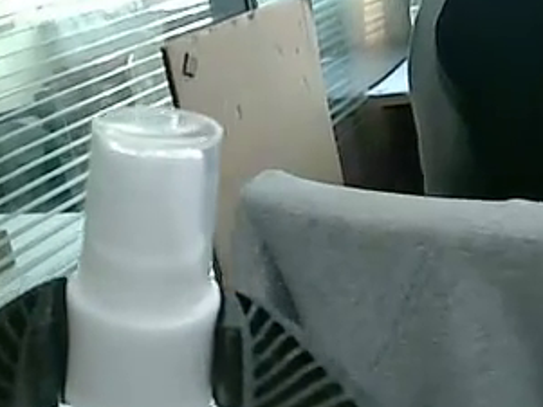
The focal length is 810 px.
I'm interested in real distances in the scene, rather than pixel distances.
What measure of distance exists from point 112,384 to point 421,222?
426 millimetres

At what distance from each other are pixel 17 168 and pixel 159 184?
2.703 ft

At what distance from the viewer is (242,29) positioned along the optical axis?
3.794ft

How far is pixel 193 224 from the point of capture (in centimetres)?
12.2

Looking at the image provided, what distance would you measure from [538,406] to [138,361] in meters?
0.482

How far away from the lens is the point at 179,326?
0.125m

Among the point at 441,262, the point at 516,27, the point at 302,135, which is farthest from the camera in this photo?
the point at 302,135

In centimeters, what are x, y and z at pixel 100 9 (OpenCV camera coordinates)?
(-21.7, -24.7, 101.0)

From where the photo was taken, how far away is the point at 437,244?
53.0cm

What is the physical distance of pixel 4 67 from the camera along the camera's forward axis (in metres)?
0.877

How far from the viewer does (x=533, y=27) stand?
0.795 m

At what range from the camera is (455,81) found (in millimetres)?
863

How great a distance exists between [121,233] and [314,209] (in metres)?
0.463

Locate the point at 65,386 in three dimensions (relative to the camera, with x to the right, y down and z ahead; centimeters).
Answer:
(-3.3, 2.9, 12.7)

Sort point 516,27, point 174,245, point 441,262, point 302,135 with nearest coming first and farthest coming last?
point 174,245
point 441,262
point 516,27
point 302,135

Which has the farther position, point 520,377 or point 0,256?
point 0,256

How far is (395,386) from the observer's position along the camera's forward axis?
597 millimetres

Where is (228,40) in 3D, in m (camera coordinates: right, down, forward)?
(-0.060, -0.228, 1.127)

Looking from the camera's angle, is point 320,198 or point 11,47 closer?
point 320,198

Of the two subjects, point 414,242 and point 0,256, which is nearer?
point 414,242

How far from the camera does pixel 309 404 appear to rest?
0.102 metres

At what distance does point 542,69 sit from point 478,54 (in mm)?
62

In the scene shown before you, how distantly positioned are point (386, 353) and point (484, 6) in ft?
1.306
